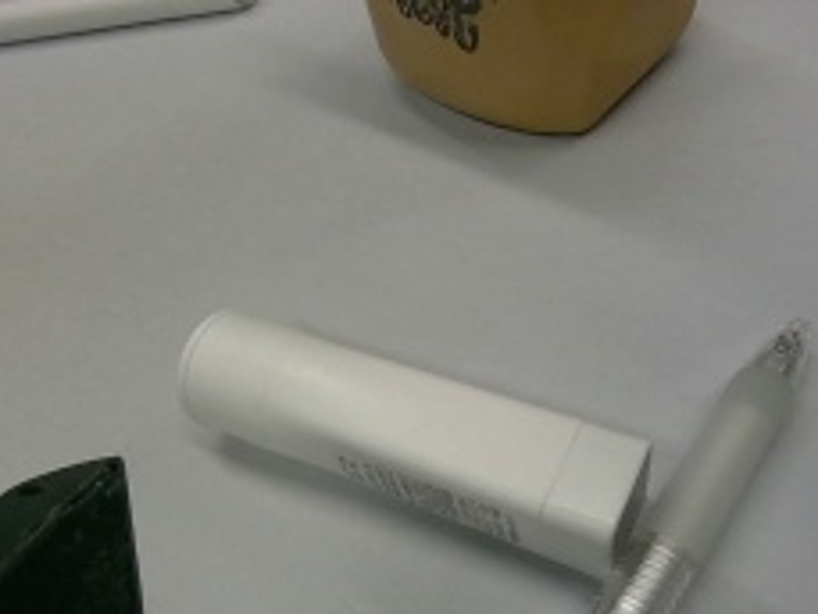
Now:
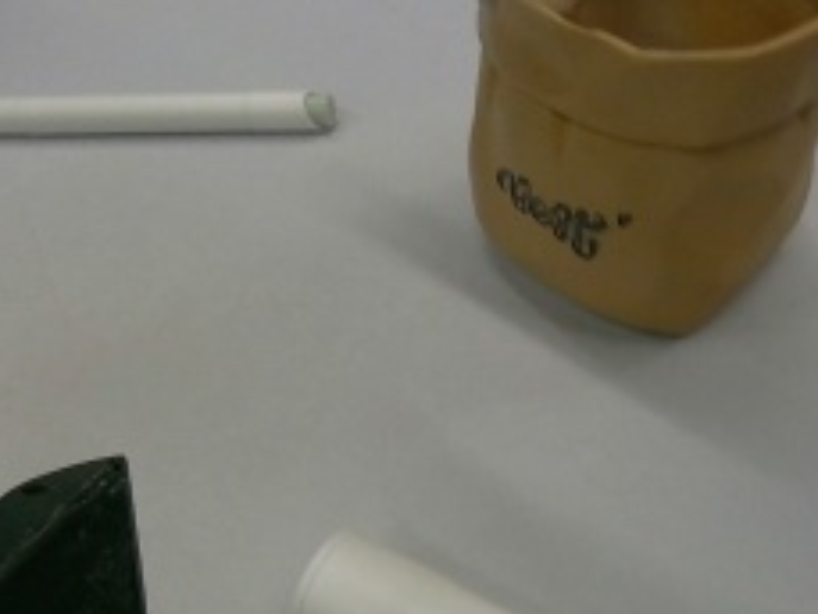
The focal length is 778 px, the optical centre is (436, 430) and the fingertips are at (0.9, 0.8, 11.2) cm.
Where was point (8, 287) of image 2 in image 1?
out of view
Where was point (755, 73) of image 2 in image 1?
out of view
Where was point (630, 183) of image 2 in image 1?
out of view
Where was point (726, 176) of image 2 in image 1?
out of view
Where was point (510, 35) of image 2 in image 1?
out of view
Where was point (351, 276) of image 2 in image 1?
[266, 126]
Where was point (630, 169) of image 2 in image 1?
out of view
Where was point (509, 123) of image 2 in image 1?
out of view
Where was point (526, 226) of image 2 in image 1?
[415, 33]
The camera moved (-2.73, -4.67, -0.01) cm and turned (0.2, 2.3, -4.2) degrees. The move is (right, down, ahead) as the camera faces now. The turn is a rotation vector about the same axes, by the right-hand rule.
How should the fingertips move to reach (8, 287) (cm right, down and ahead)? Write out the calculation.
Same point in image 1: out of view, so can't triangulate
Estimated depth ≈ 23.8 cm
Right of the camera = (x - centre x) × depth / focal length = (8 - 436) × 23.8 / 778 = -13.1 cm
Down from the camera = (y - centre y) × depth / focal length = (287 - 430) × 23.8 / 778 = -4.4 cm
From the fingertips = (right, down, depth) - fingertips = (-13.1, -4.4, 23.8) - (0.9, 0.8, 11.2) = (-14.0, -5.2, 12.6) cm
If I closed now, would that point be between the fingertips? no
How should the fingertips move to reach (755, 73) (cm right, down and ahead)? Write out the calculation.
Same point in image 1: out of view, so can't triangulate
Estimated depth ≈ 13.7 cm
Right of the camera = (x - centre x) × depth / focal length = (755 - 436) × 13.7 / 778 = 5.6 cm
Down from the camera = (y - centre y) × depth / focal length = (73 - 430) × 13.7 / 778 = -6.3 cm
From the fingertips = (right, down, depth) - fingertips = (5.6, -6.3, 13.7) - (0.9, 0.8, 11.2) = (4.7, -7.1, 2.5) cm
If I closed now, would that point be between the fingertips? no
